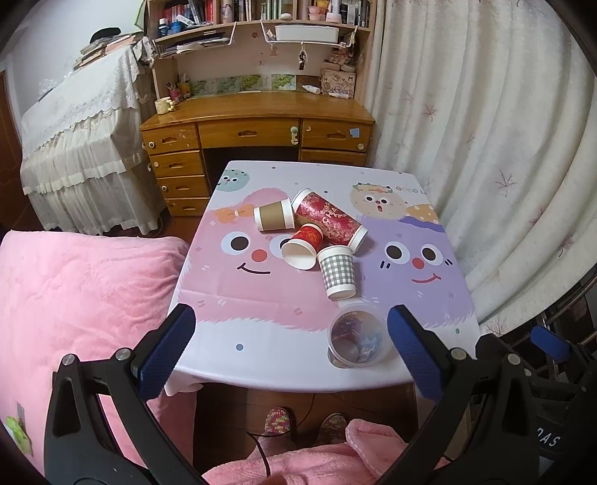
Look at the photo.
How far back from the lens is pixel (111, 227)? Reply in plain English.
As far as I can tell, pixel (111, 227) is 54.4 in from the camera.
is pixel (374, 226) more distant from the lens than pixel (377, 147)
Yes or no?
no
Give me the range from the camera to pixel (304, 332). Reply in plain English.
Pixel (304, 332) appears at a camera distance of 15.4 in.
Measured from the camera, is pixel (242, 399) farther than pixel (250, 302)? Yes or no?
yes
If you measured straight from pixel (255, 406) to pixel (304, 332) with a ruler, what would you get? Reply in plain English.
The 3D distance between pixel (255, 406) and pixel (304, 332) comes to 29.3 in.
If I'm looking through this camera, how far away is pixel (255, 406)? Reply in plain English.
The distance between the lens and pixel (255, 406) is 32.0 in.
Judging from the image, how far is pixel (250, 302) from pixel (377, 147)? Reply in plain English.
A straight line from pixel (250, 302) to pixel (377, 147) would be 37.5 in long.
